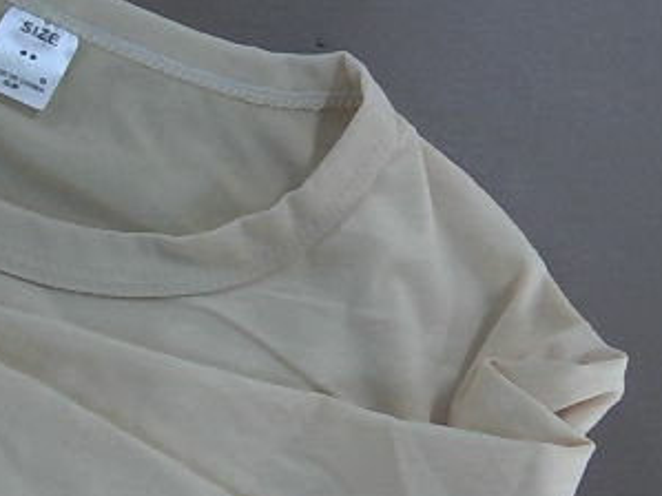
Identify the one closer to the camera: the spot at x=36, y=492 or pixel x=468, y=286. Tell me briefly.
Closer: the spot at x=36, y=492
Say the depth of pixel x=178, y=399. Tell me briefly.
Roughly 27.9 centimetres.
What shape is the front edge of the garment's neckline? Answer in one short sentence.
It is a rounded, scooping curve.
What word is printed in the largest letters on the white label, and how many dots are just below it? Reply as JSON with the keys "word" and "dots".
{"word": "SIZE", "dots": 2}
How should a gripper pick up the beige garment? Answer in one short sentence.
Pinch a raised fold of the fabric gently and lift it slowly so it doesn't snag or stretch.
